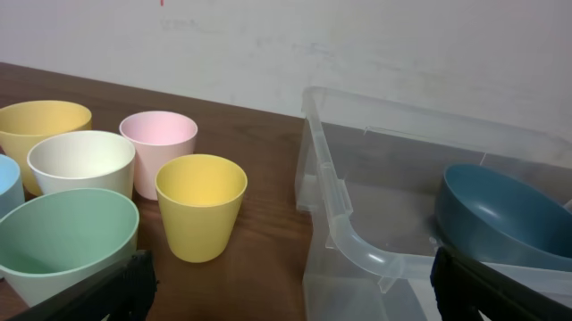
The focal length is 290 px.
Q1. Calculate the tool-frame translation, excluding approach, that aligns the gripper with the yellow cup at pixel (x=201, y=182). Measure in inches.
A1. 3.4 inches left and 3.0 inches down

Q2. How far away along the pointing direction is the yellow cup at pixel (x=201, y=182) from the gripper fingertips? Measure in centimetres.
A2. 18.2 centimetres

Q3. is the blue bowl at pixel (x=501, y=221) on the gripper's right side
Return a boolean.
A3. true

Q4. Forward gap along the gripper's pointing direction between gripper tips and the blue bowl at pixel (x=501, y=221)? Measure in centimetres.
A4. 25.3 centimetres

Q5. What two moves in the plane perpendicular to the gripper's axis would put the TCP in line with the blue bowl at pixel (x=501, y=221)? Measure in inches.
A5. 11.7 inches right and 7.1 inches down

